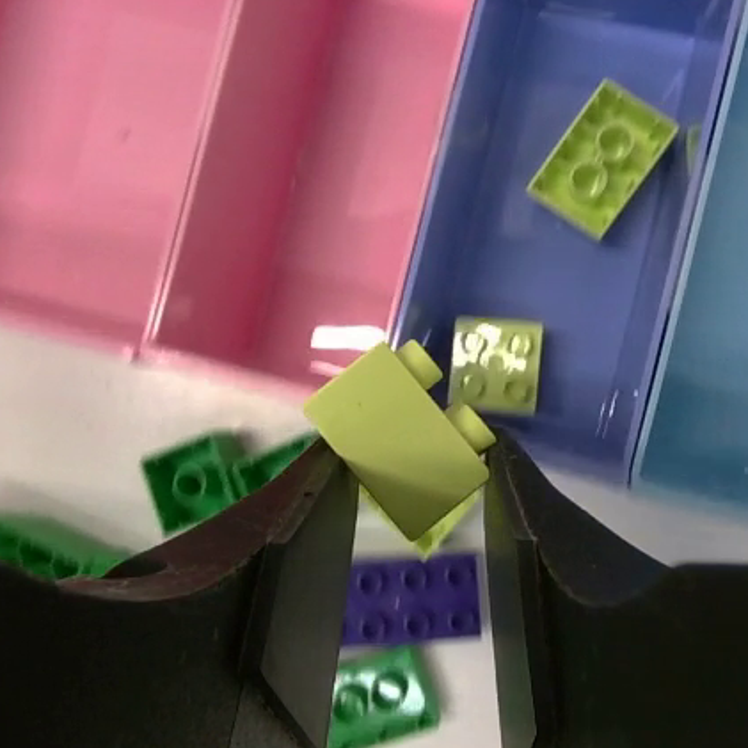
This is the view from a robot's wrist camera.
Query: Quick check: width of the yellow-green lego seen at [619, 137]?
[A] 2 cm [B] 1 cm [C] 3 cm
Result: [C]
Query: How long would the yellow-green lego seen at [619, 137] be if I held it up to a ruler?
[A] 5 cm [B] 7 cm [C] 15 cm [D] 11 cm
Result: [A]
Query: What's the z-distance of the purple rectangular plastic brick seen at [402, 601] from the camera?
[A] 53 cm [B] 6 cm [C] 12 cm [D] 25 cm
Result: [D]
